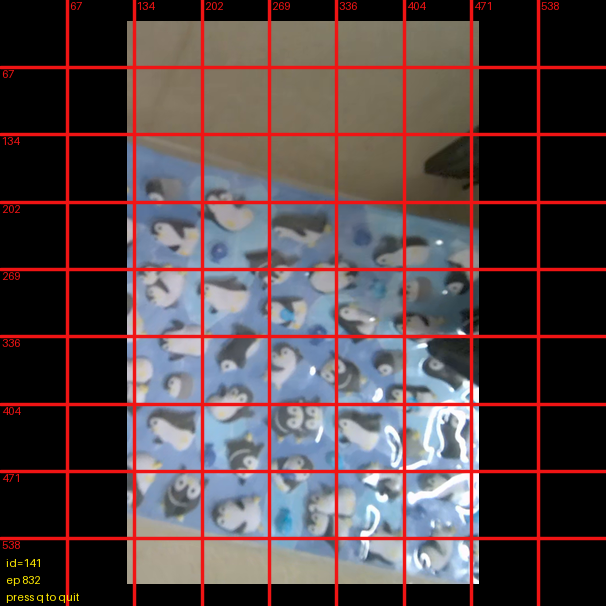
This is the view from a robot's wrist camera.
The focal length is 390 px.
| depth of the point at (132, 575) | 0.12 metres |
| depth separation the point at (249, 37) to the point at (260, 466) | 0.02 metres |
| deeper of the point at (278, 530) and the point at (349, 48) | The point at (278, 530) |
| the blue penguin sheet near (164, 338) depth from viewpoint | 0.10 metres |
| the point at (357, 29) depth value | 0.09 metres |
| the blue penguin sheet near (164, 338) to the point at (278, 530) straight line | 0.06 metres |
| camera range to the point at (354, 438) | 0.11 metres |
